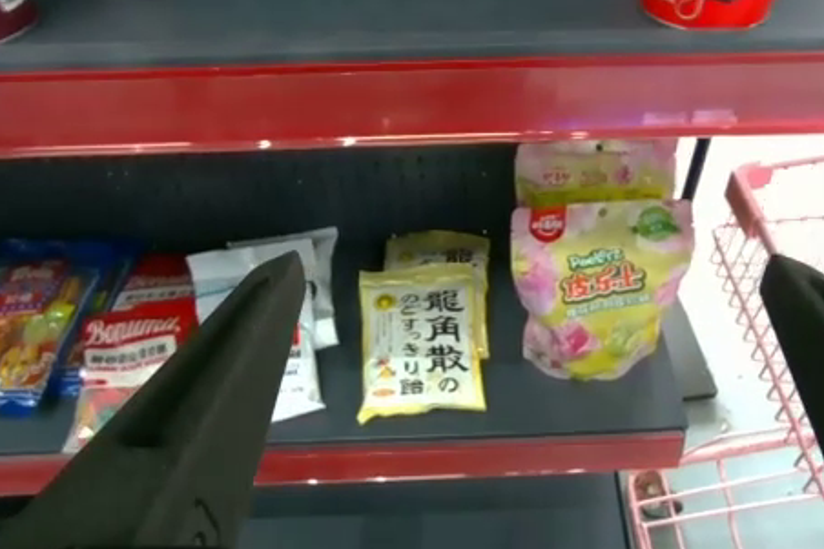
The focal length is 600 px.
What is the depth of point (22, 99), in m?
0.291
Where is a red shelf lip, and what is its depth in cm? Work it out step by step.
Pixel: (396, 103)
Endpoints: (390, 62), (393, 143)
Span in the image = sqrt((393 - 390)^2 + (143 - 62)^2) = 81 px
Physical span ≈ 3.8 cm
Distance = focal length * physical span / span in the image = 600 * 3.8 / 81 = 28.1 cm
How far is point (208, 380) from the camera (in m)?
0.086
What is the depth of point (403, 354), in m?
0.643
